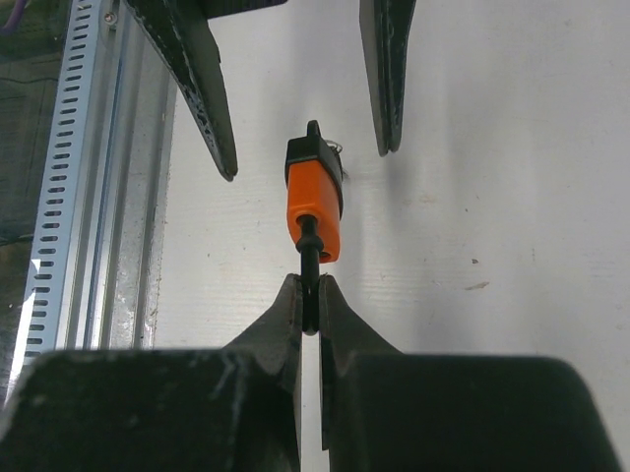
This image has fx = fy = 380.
<question>What depth would a depth sensor at the camera report for the spot at (213, 64) (cm)? Answer in JSON.</question>
<answer>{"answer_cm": 15.5}</answer>
<question>How much is the distance from the spot at (430, 253) to the spot at (492, 193) (cm)? Answer in JSON.</question>
<answer>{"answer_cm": 5.9}</answer>
<question>Find the depth of the spot at (544, 336). Answer in cm. Answer in JSON.</question>
<answer>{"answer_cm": 23.6}</answer>
<question>Camera-wise, the spot at (365, 374) or the spot at (408, 89), which is closer? Answer in JSON.</question>
<answer>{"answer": "spot at (365, 374)"}</answer>
<question>Camera distance of the spot at (473, 165) (cm)? Answer in JSON.</question>
<answer>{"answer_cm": 26.5}</answer>
<question>Estimate the distance that separates the spot at (473, 165) and the spot at (408, 89). Answer in cm. Answer in JSON.</question>
<answer>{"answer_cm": 7.6}</answer>
